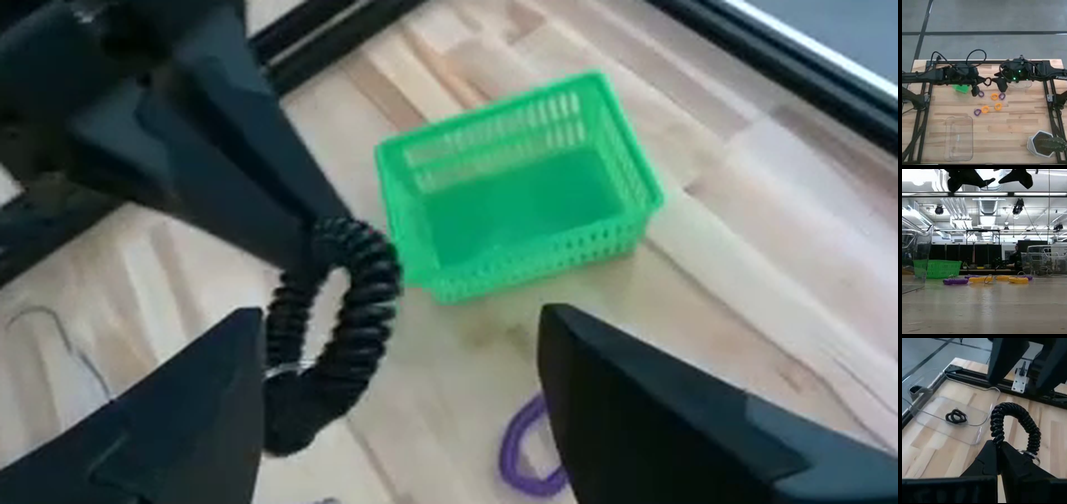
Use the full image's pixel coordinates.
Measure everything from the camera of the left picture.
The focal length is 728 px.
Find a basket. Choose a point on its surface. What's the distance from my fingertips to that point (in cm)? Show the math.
Where the fingertips would meet: at (417, 344), depth ≈ 10.9 cm
Basket: at (519, 190), depth ≈ 49.1 cm
Forward = object depth − fingertip depth = 49.1 − 10.9 = 38.2 cm
Right of the fingertips ≈ 10.6 cm
Down from the fingertips ≈ -3.9 cm
Total distance = √(forward² + right² + down²) = √(38.2² + 10.6² + (-3.9)²) = 39.8 cm
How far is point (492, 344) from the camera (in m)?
0.439
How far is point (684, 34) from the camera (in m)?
0.517
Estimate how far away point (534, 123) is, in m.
0.477
